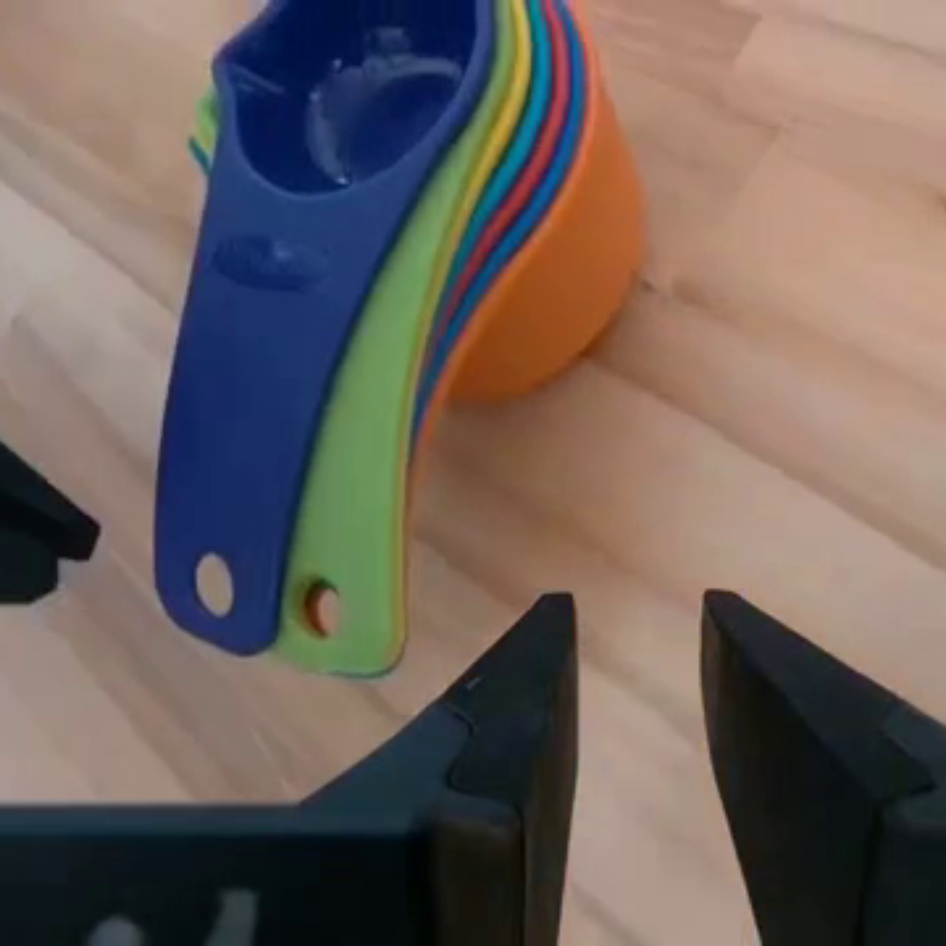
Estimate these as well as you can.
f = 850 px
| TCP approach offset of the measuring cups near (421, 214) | 4.8 centimeters |
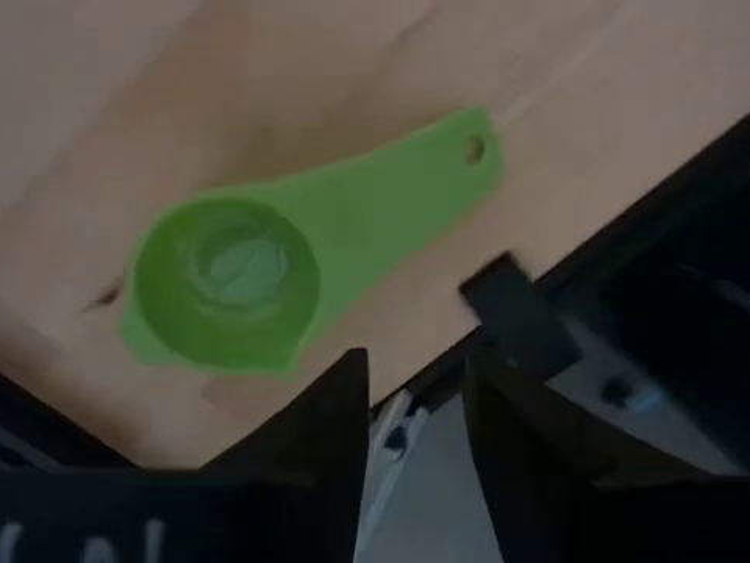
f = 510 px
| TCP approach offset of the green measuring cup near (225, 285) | 8.3 centimeters |
